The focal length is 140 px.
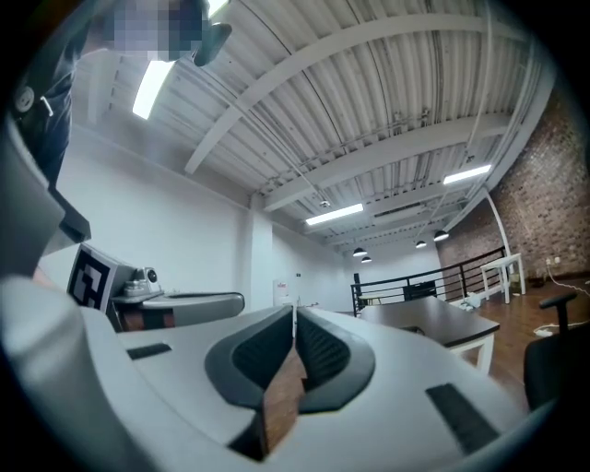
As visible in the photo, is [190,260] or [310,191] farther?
[310,191]

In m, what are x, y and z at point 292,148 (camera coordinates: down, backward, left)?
(-1.318, -1.950, 0.031)

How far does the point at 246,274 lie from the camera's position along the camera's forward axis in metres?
2.321

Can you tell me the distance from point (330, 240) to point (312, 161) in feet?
12.821

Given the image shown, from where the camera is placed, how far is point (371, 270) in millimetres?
5374

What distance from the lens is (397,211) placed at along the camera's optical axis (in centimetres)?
333.2

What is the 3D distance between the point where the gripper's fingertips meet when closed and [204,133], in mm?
2391

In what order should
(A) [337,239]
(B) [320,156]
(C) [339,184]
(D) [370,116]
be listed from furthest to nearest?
1. (A) [337,239]
2. (C) [339,184]
3. (B) [320,156]
4. (D) [370,116]

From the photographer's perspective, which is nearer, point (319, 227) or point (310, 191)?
point (310, 191)

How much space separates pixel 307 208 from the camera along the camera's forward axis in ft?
12.057

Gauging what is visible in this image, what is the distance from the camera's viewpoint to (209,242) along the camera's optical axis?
205.7 centimetres

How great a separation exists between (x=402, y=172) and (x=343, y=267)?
188.80 inches

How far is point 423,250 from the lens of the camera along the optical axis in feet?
14.360

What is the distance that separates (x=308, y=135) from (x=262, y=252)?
2118 mm

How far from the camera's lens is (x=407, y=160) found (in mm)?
2040

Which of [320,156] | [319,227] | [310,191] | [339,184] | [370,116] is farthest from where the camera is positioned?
[319,227]

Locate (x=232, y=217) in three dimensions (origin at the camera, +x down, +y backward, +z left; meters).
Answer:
(-0.326, -2.533, 1.193)

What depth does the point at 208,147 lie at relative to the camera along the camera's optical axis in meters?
1.423

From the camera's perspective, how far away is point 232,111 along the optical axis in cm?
108.0

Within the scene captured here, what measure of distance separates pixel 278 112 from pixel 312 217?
2940mm

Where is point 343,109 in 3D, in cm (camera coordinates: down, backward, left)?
(-158.7, -135.6, -61.8)

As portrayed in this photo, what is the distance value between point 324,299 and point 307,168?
435.8 centimetres

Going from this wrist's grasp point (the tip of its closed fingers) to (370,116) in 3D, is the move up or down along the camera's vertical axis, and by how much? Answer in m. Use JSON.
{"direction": "up", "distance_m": 1.644}

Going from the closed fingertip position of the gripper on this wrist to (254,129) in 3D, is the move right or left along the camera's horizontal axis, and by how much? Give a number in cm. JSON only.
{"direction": "left", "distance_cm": 53.6}

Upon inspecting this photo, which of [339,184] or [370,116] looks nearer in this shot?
[370,116]

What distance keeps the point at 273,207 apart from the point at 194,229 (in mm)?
1539

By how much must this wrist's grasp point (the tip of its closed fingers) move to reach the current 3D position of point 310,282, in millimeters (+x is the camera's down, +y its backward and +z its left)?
(1473, -4097, -493)
